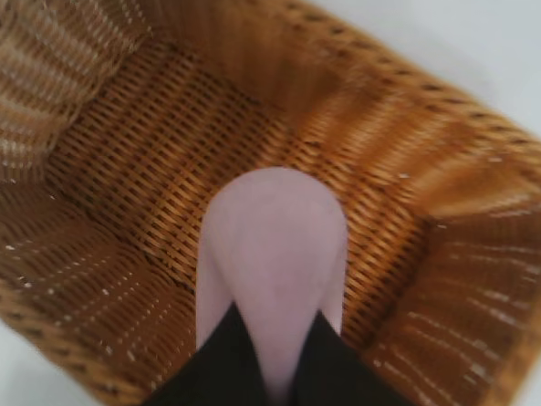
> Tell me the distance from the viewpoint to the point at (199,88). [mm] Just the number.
269
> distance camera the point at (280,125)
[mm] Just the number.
267
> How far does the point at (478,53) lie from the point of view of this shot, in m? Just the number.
0.276
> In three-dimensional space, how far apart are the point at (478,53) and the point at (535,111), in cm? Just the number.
4.7
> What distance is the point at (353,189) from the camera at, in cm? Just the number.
26.2
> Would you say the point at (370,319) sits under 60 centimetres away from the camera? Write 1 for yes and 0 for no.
1
